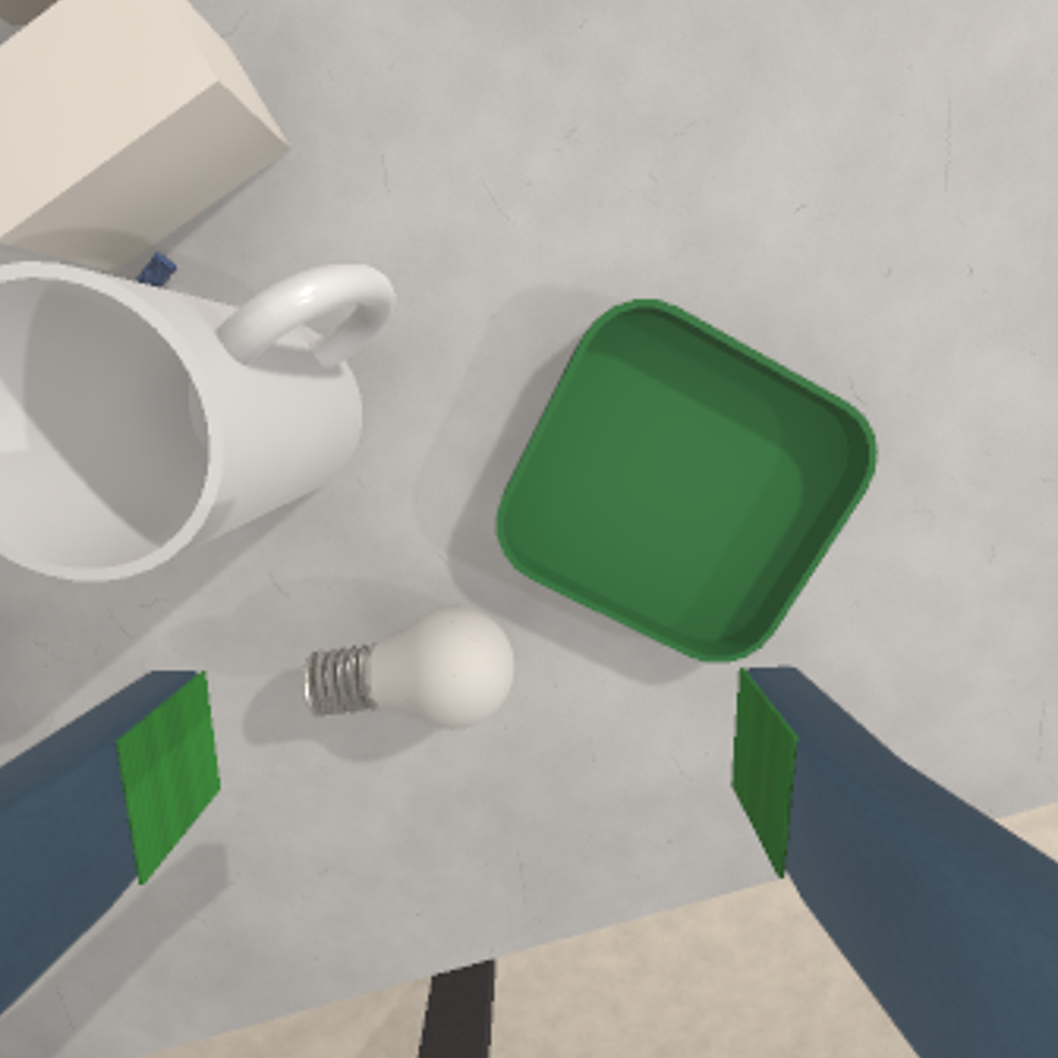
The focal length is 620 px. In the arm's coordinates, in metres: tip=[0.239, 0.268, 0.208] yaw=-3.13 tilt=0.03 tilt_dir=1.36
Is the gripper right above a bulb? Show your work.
Bulb: at (417, 672)
Where the gripper would land: (511, 525)
Gap right in the picture ≈ -0.033 m
Gap up in the picture ≈ -0.044 m
Picture right, in the arm's axes = (cos(yaw), sin(yaw)) = (cos(-3.13), sin(-3.13)) = (-1.000, -0.012)
Picture up, in the arm's axes = (-sin(yaw), cos(yaw)) = (0.012, -1.000)
Move = gap right · picture right + gap up · picture up = -0.033 · (-1.000, -0.012) + (-0.044) · (0.012, -1.000) = (0.032, 0.044) m
New position = tip + move = (0.239, 0.268) + (0.032, 0.044) = (0.271, 0.312) m
Length of the move = √(0.032² + 0.044²) = 0.054 m
Lined up (within 0.02 m)? 0.054 ≥ 0.02, so no
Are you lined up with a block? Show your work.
Block: at (102, 121)
Where the gripper would land: (511, 525)
Gap right in the picture ≈ -0.108 m
Gap up in the picture ≈ 0.126 m
Picture right, in the arm's axes = (cos(yaw), sin(yaw)) = (cos(-3.13), sin(-3.13)) = (-1.000, -0.012)
Picture up, in the arm's axes = (-sin(yaw), cos(yaw)) = (0.012, -1.000)
Move = gap right · picture right + gap up · picture up = -0.108 · (-1.000, -0.012) + 0.126 · (0.012, -1.000) = (0.110, -0.125) m
New position = tip + move = (0.239, 0.268) + (0.110, -0.125) = (0.349, 0.143) m
Length of the move = √(0.110² + (-0.125)²) = 0.167 m
Lined up (within 0.02 m)? 0.167 ≥ 0.02, so no
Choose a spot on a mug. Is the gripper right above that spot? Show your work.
Mug: at (121, 420)
Where the gripper would land: (511, 525)
Gap right in the picture ≈ -0.121 m
Gap up in the picture ≈ 0.045 m
Picture right, in the arm's axes = (cos(yaw), sin(yaw)) = (cos(-3.13), sin(-3.13)) = (-1.000, -0.012)
Picture up, in the arm's axes = (-sin(yaw), cos(yaw)) = (0.012, -1.000)
Move = gap right · picture right + gap up · picture up = -0.121 · (-1.000, -0.012) + 0.045 · (0.012, -1.000) = (0.122, -0.044) m
New position = tip + move = (0.239, 0.268) + (0.122, -0.044) = (0.361, 0.224) m
Length of the move = √(0.122² + (-0.044)²) = 0.130 m
Lined up (within 0.02 m)? 0.130 ≥ 0.02, so no
